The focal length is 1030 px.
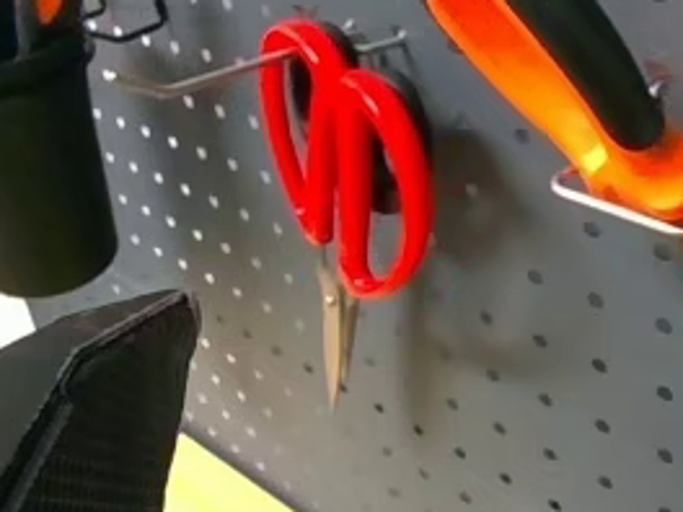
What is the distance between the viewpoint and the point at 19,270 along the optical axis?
0.449 meters

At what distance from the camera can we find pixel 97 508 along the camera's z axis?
0.258 ft

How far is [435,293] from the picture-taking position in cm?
37.1

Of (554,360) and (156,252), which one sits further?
(156,252)

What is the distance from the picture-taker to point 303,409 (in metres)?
0.505

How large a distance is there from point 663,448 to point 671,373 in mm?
32

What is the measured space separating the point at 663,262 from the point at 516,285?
0.215 feet

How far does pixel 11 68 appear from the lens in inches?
15.33

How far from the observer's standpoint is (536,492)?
38.1 cm

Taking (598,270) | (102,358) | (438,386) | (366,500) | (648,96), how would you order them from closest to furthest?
(102,358) → (648,96) → (598,270) → (438,386) → (366,500)

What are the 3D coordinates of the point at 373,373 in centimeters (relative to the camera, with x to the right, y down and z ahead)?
(1.5, 5.0, 43.5)

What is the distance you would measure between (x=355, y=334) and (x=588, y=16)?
24.7 cm

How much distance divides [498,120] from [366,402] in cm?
18.7

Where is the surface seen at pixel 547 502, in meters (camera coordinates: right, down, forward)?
(0.078, 0.093, 0.377)

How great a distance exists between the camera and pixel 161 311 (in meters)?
0.095

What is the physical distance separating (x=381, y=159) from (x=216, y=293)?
0.682 feet

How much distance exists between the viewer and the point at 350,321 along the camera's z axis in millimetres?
403

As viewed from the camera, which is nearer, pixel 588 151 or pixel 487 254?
pixel 588 151

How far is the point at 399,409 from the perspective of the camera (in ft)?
1.421

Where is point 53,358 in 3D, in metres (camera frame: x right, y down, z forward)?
(-0.022, 0.008, 0.081)

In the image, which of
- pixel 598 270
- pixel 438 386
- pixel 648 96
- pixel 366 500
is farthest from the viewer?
pixel 366 500

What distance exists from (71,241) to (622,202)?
0.285 meters
